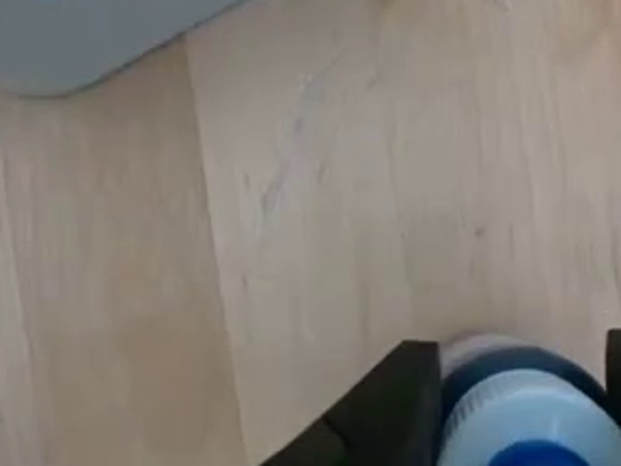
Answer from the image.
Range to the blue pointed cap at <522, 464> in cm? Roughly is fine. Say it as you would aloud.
Seven centimetres.
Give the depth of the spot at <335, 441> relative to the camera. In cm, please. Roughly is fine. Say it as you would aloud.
Seven centimetres.
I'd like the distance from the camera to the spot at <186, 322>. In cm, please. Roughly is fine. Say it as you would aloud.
Eighteen centimetres.
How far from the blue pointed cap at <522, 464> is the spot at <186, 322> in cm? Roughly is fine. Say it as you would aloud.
Twelve centimetres.
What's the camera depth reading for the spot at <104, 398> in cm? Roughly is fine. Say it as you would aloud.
Eighteen centimetres.
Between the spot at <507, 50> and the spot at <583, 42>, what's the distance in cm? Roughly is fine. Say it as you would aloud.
Two centimetres.
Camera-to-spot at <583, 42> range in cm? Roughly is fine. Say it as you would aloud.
Eighteen centimetres.
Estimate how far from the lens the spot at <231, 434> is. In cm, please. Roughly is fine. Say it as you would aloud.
Eighteen centimetres.
